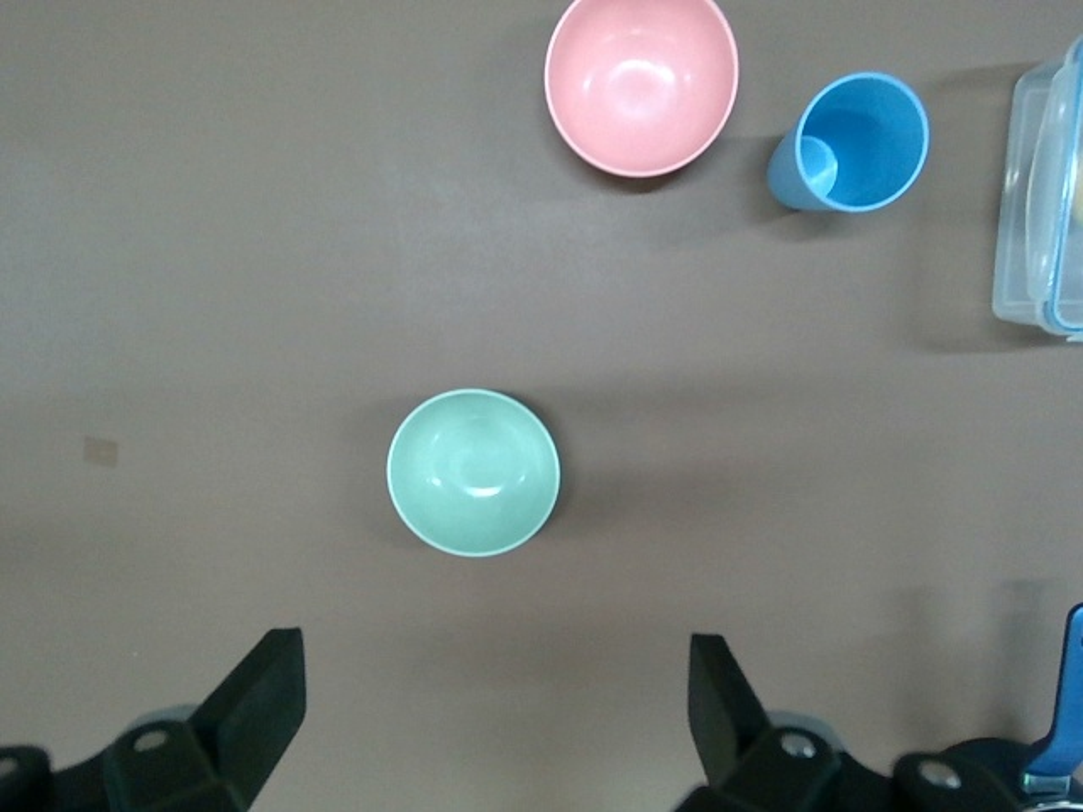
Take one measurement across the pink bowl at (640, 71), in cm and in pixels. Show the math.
Real size ≈ 13.4 cm
Opposite edges: (545, 88), (735, 88)
Apparent size = 735 − 545 = 190 px
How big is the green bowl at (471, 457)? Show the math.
Real size ≈ 13.8 cm
Opposite edges: (388, 472), (559, 472)
Apparent size = 559 − 388 = 171 px
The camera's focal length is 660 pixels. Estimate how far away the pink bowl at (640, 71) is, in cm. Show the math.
Distance = focal length × real size / apparent size = 660 × 13.4 / 190 = 46.5 cm
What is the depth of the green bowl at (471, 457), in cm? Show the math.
Distance = focal length × real size / apparent size = 660 × 13.8 / 171 = 53.3 cm
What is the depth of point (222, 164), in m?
0.527
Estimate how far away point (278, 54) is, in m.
0.512
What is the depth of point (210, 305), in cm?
54.7
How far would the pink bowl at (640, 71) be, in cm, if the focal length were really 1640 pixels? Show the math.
Distance = focal length × real size / apparent size = 1640 × 13.4 / 190 = 115.7 cm
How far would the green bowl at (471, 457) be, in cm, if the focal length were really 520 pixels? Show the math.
Distance = focal length × real size / apparent size = 520 × 13.8 / 171 = 42.0 cm
